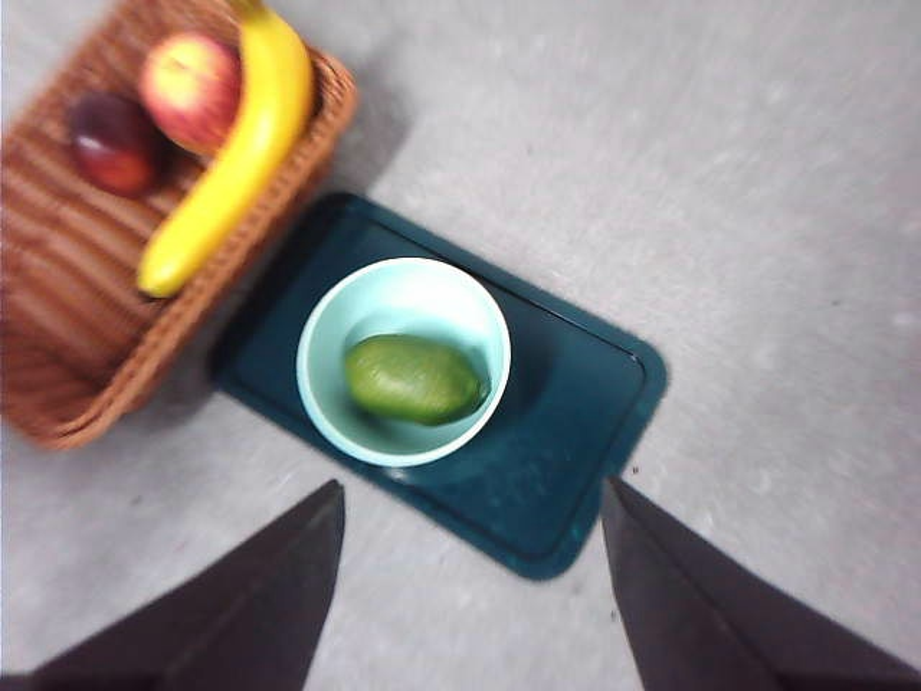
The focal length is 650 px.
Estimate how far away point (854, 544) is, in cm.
37.0
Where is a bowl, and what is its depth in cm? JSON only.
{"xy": [413, 295], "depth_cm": 40.2}
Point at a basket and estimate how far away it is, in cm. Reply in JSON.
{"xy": [91, 346], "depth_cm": 43.4}
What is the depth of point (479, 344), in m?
0.393
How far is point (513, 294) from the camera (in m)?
0.428
